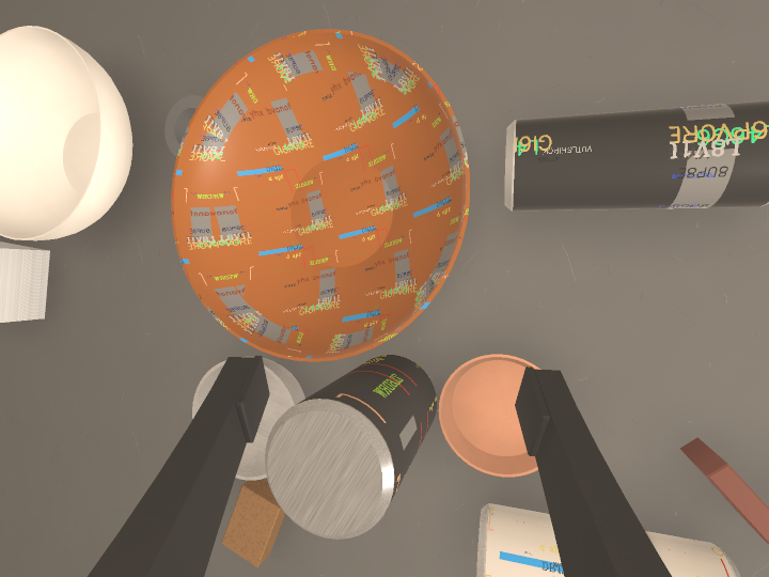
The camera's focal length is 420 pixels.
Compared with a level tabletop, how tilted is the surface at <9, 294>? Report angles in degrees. around 90°
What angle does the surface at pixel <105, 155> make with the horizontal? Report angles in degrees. around 88°
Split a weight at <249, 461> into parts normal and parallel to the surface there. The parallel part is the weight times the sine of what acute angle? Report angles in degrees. around 73°
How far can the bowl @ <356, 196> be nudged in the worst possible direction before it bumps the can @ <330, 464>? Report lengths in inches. around 0.4in
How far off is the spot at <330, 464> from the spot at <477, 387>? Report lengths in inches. around 5.1in
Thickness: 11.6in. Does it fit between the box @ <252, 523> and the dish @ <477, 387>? no
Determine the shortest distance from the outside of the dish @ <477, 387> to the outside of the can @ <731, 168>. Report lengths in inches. around 3.5in
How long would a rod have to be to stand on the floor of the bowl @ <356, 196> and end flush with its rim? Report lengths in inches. around 2.3in
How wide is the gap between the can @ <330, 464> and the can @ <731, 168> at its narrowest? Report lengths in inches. around 4.7in
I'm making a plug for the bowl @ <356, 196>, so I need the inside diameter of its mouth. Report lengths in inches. around 7.8in
